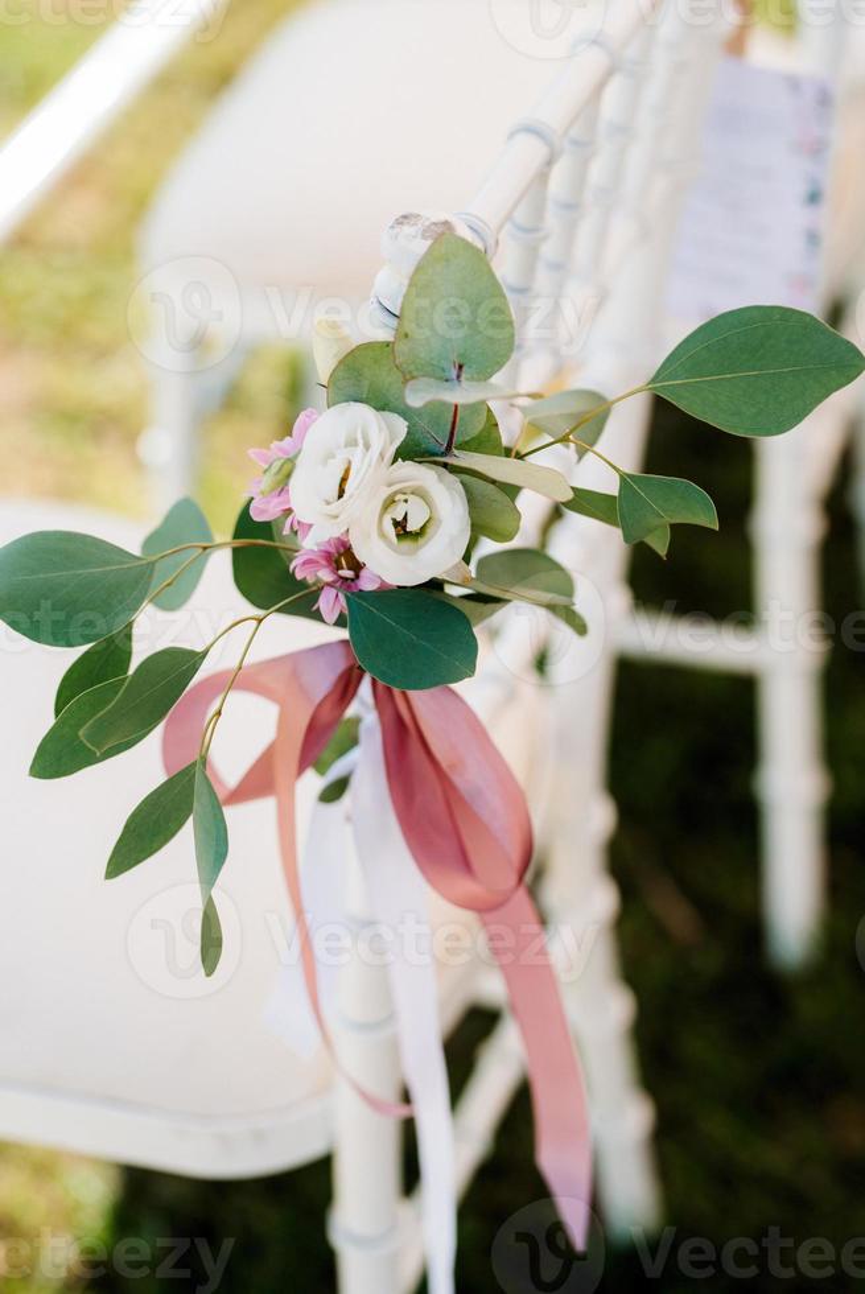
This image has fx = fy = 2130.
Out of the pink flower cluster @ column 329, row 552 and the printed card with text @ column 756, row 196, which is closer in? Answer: The pink flower cluster is the nearer one.
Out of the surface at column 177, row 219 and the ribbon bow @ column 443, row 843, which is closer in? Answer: The ribbon bow @ column 443, row 843 is the nearer one.
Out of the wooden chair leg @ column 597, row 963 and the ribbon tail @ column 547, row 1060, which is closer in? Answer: The ribbon tail is the nearer one.
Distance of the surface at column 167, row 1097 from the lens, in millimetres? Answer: I'd say 1087 mm.
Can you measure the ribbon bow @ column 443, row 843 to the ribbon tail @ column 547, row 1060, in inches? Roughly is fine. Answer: They're about 6 in apart.
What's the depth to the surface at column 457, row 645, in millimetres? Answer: 887 mm, roughly.
